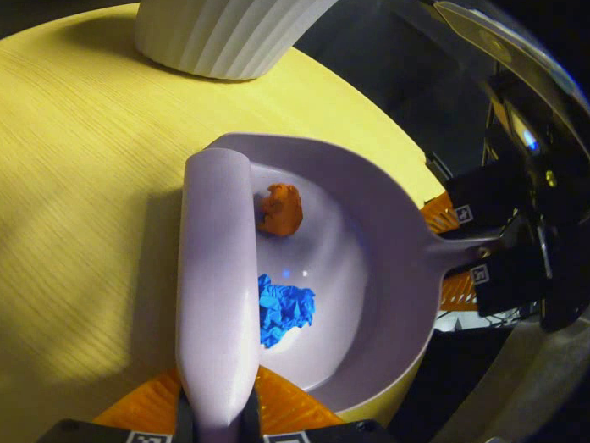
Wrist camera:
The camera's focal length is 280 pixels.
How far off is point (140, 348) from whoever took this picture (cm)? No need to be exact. 12 cm
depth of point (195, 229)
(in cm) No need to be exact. 12 cm
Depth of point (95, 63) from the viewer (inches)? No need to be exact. 7 in
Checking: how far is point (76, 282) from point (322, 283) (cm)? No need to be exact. 16 cm
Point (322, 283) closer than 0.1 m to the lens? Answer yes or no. no
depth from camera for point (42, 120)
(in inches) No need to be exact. 5 in
